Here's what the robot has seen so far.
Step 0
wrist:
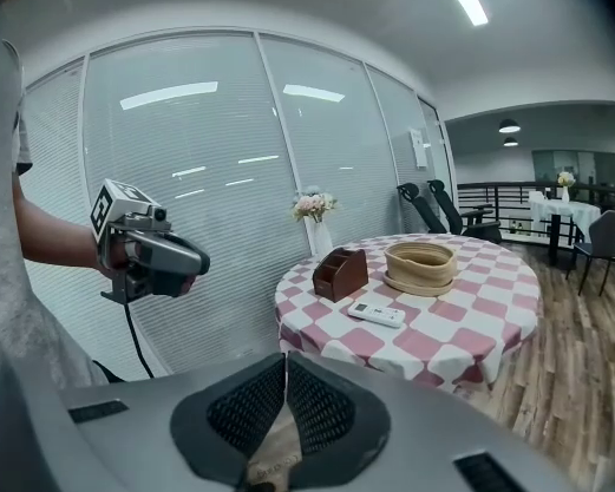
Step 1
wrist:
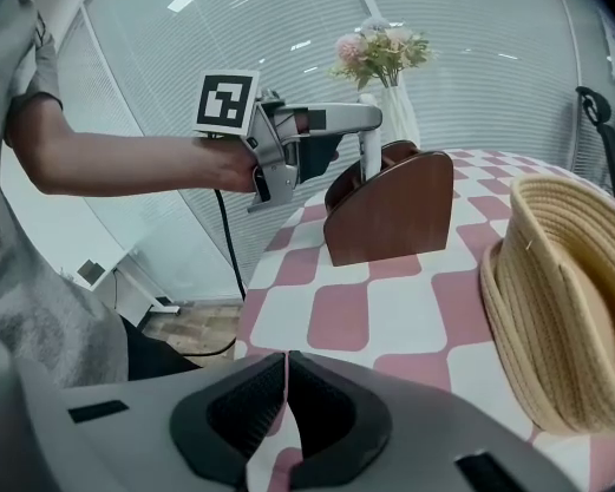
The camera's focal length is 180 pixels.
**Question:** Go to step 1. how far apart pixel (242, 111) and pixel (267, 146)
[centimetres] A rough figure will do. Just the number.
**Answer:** 4

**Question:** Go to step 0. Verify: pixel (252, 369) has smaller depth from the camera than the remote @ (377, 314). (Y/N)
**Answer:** Y

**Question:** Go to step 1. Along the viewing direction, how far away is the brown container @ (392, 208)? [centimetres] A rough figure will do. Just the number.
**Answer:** 19

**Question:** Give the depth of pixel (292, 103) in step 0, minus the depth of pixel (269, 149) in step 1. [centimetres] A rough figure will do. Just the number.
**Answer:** 86

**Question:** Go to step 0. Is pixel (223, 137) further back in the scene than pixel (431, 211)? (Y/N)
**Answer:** N

